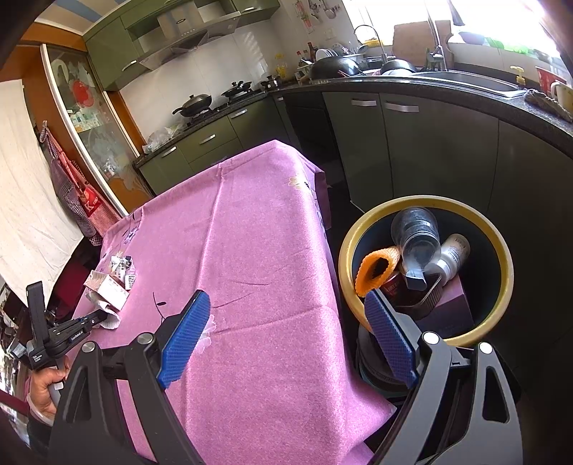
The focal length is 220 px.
Q: For point (x=252, y=320) and point (x=473, y=223), whose distance to the camera is larger?
A: Point (x=473, y=223)
Q: What's the z-distance of point (x=434, y=246) from the camera?
A: 9.2in
Q: How far is point (x=458, y=304) away from point (x=356, y=287)?
A: 5.5in
Q: I need the depth offset of point (x=331, y=48) relative to point (x=458, y=304), please.
A: 36.2in
Q: Find the distance between point (x=465, y=223) and the camera.
A: 9.5in
Q: Let me know the depth of point (x=356, y=287).
A: 8.6in
